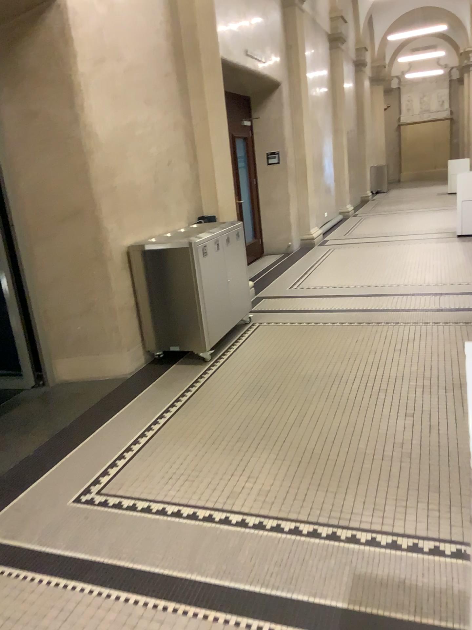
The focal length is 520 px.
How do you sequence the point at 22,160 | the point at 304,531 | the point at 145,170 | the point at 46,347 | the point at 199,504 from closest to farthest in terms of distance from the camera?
the point at 304,531, the point at 199,504, the point at 22,160, the point at 46,347, the point at 145,170

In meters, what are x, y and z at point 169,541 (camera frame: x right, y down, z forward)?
(-0.28, 0.99, 2.21)

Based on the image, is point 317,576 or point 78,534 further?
point 78,534

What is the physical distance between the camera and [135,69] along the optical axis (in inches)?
169

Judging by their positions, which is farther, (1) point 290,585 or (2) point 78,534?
(2) point 78,534

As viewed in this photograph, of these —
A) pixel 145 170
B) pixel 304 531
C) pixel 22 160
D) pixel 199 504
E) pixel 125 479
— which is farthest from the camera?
pixel 145 170

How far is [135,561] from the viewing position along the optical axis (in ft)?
6.95

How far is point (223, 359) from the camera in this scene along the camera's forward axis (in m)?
4.26

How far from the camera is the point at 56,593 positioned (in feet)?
6.53

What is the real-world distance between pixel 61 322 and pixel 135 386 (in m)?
0.79

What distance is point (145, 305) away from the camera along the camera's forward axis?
4188 mm

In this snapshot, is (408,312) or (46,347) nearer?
(46,347)

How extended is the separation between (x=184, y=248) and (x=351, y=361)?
1.53 m

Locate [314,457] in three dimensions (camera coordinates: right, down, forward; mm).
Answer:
(416, 779, 2721)

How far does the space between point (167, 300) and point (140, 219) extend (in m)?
0.78

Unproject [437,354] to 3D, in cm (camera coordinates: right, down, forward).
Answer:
(150, 34, 386)

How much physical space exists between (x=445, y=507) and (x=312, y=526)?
1.90 ft

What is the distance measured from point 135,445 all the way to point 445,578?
5.89 ft

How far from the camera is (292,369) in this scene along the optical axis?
3912 mm

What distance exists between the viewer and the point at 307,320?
4.92m

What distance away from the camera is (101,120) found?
3.90 m

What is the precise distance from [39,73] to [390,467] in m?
3.35

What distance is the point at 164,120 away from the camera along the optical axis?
15.8 ft
